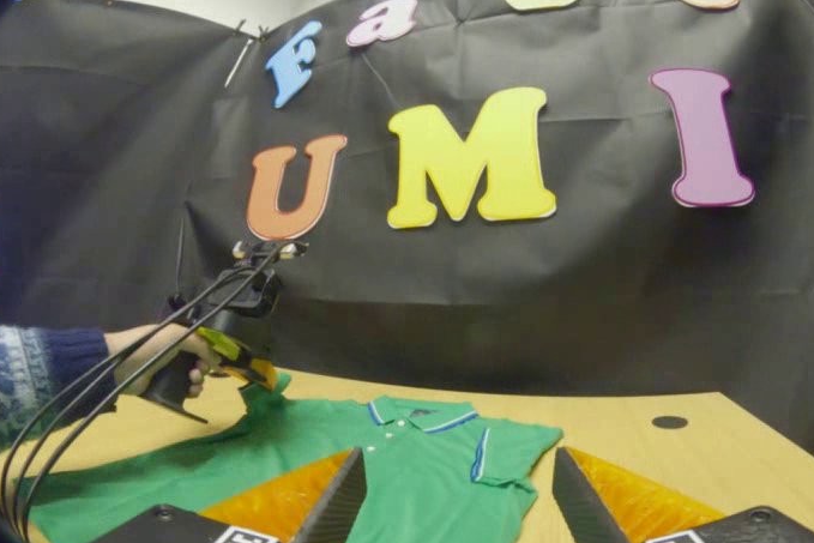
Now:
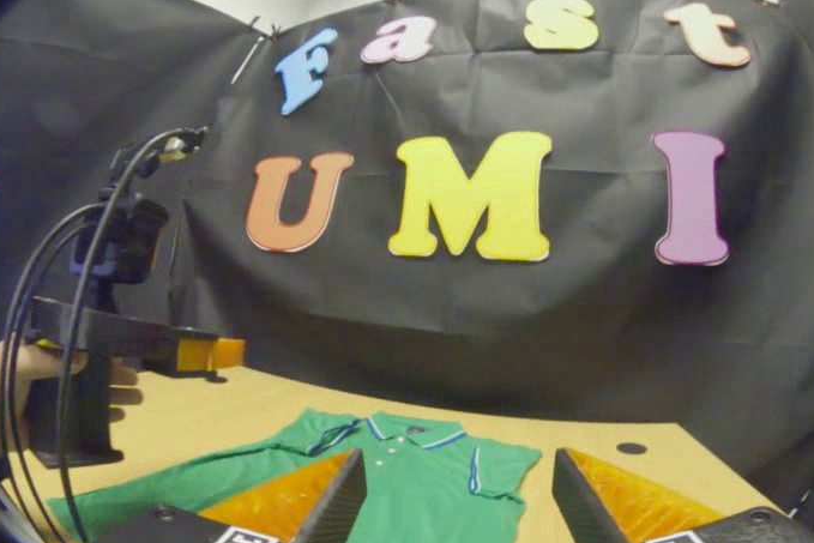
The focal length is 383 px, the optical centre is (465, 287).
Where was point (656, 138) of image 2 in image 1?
[655, 78]
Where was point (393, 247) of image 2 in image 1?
[393, 220]
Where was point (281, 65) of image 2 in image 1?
[270, 62]
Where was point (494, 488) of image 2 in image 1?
[500, 475]
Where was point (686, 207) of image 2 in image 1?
[699, 146]
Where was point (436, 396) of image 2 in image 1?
[450, 377]
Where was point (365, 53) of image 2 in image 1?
[350, 38]
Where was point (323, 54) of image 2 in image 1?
[309, 45]
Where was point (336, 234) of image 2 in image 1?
[334, 215]
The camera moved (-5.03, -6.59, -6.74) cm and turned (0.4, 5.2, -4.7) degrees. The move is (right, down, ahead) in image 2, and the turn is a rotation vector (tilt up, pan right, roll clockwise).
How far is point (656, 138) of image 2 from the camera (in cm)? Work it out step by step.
In image 1: (655, 78)
Lens distortion: too large to triangulate
Depth by eye ≈ 66.8 cm
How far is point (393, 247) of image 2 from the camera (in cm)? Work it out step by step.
In image 1: (393, 220)
Lens distortion: too large to triangulate
Depth by eye ≈ 81.9 cm
